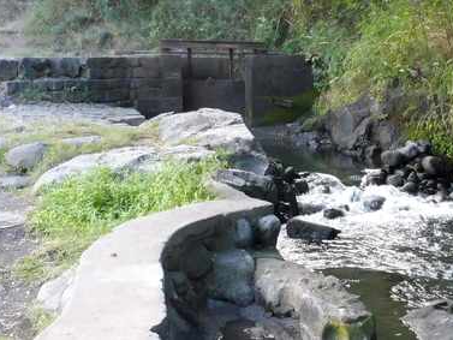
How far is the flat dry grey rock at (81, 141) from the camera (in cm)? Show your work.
Endpoints: (61, 143), (101, 138)
True size ≈ 29.9 cm
Size in pixels = √((101 - 61)² + (143 - 138)²) = 40 px
Focal length ≈ 920 px
Depth = focal length · true size / size in pixels = 920 · 29.9 / 40 = 687.7 cm
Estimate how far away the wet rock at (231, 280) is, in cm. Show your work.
Endpoints: (235, 248), (236, 303)
True size ≈ 26.5 cm
Size in pixels = √((236 - 235)² + (303 - 248)²) = 55 px
Depth = focal length · true size / size in pixels = 920 · 26.5 / 55 = 443.3 cm
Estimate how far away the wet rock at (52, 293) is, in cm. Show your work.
Endpoints: (74, 267), (43, 309)
True size ≈ 20.4 cm
Size in pixels = √((74 - 43)² + (309 - 267)²) = 52 px
Depth = focal length · true size / size in pixels = 920 · 20.4 / 52 = 360.9 cm
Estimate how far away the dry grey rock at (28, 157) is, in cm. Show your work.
Endpoints: (10, 170), (46, 144)
True size ≈ 31.7 cm
Size in pixels = √((46 - 10)² + (170 - 144)²) = 44 px
Depth = focal length · true size / size in pixels = 920 · 31.7 / 44 = 662.8 cm
